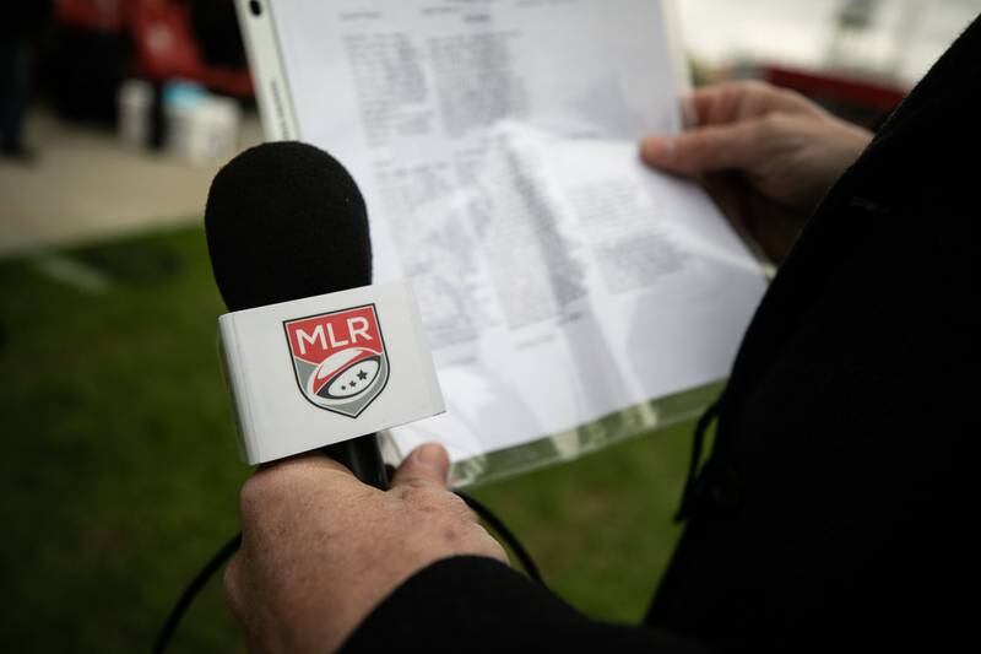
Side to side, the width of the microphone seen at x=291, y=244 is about six centimetres.
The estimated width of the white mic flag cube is eight centimetres.
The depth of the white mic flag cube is thirty-three centimetres.
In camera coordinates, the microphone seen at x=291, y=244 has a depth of thirty-four centimetres.
